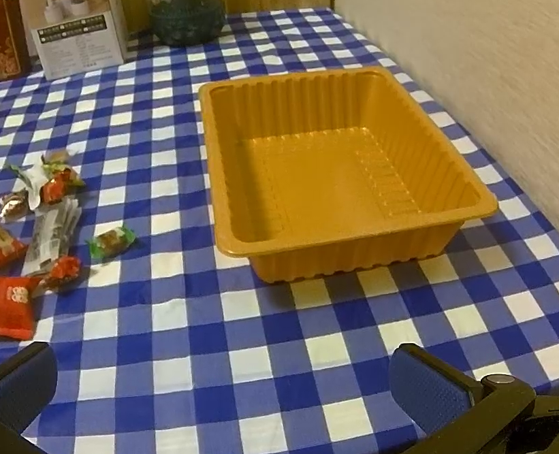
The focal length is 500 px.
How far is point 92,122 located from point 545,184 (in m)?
0.531

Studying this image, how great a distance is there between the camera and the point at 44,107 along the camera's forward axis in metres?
0.659

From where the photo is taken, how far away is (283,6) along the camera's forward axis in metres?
0.893

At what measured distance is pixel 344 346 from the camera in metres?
0.353

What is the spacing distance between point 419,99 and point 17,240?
49.6 centimetres

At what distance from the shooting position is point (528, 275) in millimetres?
394

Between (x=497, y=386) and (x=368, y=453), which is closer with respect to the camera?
(x=497, y=386)

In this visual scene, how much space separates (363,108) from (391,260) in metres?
0.226

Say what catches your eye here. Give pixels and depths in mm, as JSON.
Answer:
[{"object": "green-wrapped sweet", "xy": [111, 241], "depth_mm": 426}, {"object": "big red packet", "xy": [9, 307], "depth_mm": 361}, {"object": "orange plastic tray", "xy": [361, 255], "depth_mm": 387}]

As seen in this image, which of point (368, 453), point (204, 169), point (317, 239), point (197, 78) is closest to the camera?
point (368, 453)

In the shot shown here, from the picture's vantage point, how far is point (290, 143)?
0.551 meters

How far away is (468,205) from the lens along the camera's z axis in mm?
388

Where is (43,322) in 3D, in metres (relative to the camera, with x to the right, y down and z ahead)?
(-0.186, 0.078, 0.372)

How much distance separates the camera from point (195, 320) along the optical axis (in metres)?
0.374

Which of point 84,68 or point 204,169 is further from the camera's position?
point 84,68

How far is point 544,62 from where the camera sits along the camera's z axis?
1.334ft

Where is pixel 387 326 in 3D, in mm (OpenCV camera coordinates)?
(80, 72, 363)

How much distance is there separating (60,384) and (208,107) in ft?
0.976
